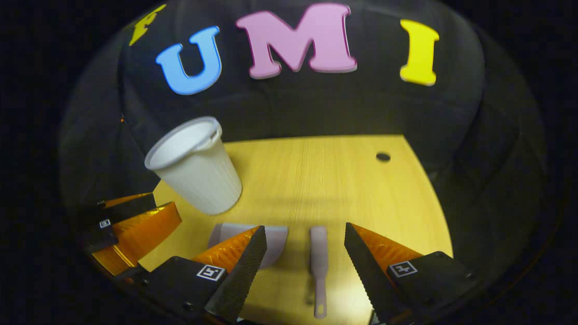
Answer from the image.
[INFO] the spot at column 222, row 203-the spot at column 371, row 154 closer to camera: the spot at column 222, row 203
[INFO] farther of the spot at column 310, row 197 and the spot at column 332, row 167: the spot at column 332, row 167
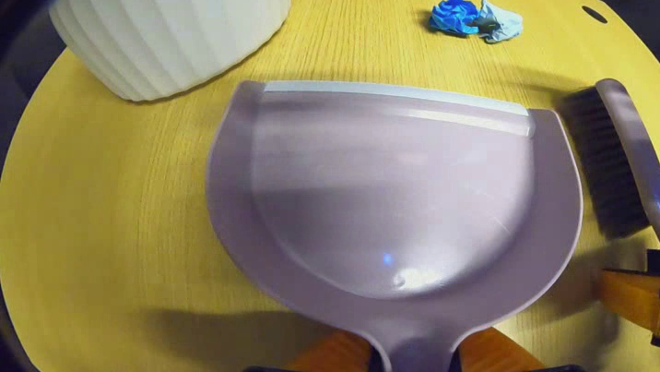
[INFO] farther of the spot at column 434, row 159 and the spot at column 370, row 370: the spot at column 434, row 159
